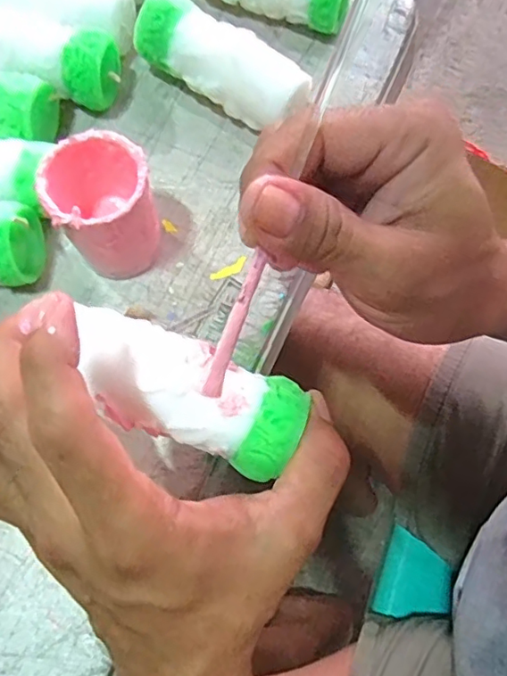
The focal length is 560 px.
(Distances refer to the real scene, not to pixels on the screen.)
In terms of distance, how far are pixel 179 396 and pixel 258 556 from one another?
0.07m

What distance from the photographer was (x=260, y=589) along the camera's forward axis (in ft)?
0.68

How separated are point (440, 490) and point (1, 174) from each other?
1.404 feet

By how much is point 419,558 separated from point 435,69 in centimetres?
119.2

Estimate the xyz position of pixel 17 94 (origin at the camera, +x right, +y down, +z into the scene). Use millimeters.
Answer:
(-127, -131, 305)

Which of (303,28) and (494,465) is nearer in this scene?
(303,28)

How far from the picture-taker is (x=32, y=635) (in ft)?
0.83

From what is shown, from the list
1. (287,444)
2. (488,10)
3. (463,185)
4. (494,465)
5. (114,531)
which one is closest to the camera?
(114,531)

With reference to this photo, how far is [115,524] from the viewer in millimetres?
173

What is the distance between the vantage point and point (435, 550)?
1.802ft

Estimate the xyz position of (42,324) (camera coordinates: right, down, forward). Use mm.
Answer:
(-64, -4, 172)

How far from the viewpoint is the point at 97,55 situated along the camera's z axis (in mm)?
315

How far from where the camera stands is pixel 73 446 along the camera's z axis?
166mm

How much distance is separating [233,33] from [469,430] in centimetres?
36.4

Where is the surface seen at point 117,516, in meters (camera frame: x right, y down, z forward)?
(-0.042, 0.055, 0.173)

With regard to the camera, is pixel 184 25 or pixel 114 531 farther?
pixel 184 25

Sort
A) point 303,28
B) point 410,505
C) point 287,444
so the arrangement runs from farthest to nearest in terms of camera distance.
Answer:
point 410,505, point 303,28, point 287,444

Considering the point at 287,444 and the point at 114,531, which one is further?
the point at 287,444

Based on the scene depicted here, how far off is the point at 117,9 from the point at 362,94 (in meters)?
0.16

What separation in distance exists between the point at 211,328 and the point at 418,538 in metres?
0.38

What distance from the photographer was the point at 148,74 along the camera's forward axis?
359 mm

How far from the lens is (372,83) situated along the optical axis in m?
0.36

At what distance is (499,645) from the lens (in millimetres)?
328
